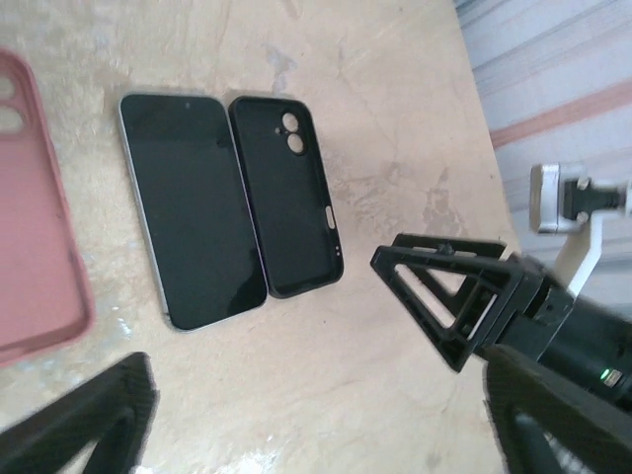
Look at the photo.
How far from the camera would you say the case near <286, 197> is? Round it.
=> Approx. 12 inches.
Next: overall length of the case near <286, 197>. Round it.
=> Approx. 6 inches.
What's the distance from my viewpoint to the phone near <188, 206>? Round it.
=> Approx. 9 inches.
